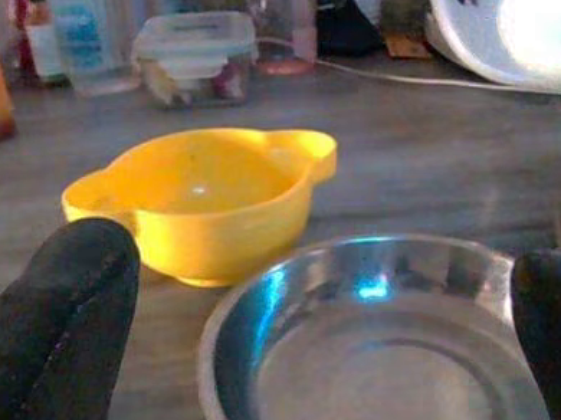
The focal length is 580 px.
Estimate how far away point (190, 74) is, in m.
0.491
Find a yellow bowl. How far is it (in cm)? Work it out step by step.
Position in the image: (225, 225)
Opposite edges: (64, 207), (308, 207)
Apparent span = 308 − 64 = 244 px
Real span ≈ 11.1 cm
Depth = focal length × real span ÷ apparent span = 580 × 11.1 ÷ 244 = 26.4 cm
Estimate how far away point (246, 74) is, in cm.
53.1
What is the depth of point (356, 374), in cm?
23.2
